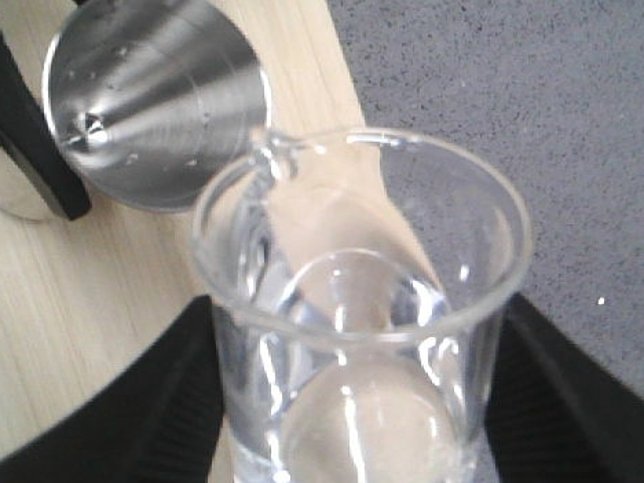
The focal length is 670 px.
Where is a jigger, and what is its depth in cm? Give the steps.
Position in the image: (157, 86)
Edges: (73, 168), (225, 16)
Size in pixels = sqrt((225 - 73)^2 + (168 - 16)^2) = 215 px
Actual size ≈ 4.4 cm
Depth = focal length * actual size / size in pixels = 670 * 4.4 / 215 = 13.7 cm
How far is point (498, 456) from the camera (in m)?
0.11
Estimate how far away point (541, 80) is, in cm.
45.0
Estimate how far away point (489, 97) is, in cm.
41.7
